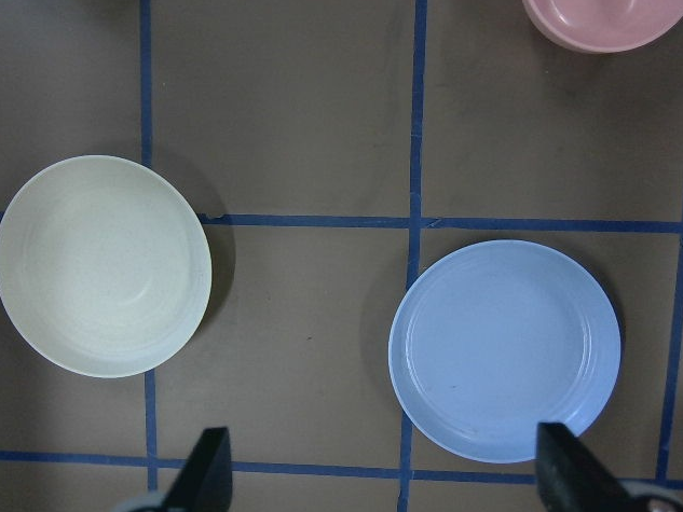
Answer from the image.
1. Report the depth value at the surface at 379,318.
46.7 centimeters
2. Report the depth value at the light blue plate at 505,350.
45.9 centimeters
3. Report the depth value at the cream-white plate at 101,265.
47.1 centimeters
